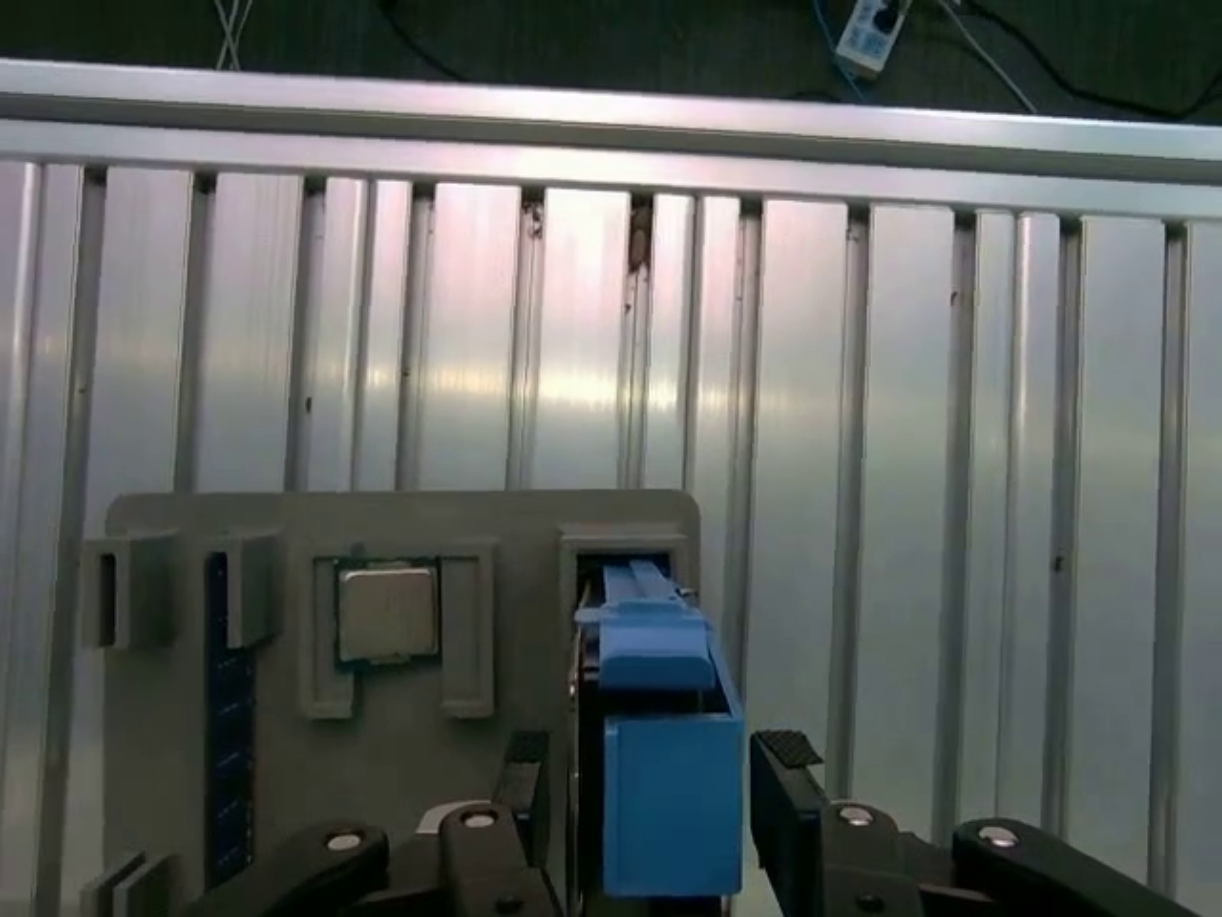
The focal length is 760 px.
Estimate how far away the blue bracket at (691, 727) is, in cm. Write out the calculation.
True span ≈ 2.1 cm
Edges: (604, 736), (742, 722)
Span in the image = sqrt((742 - 604)^2 + (736 - 722)^2) = 139 px
Depth = focal length * true span / span in the image = 760 * 2.1 / 139 = 11.5 cm
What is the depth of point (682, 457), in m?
0.275
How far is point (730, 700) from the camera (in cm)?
11.7
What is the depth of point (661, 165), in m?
0.277
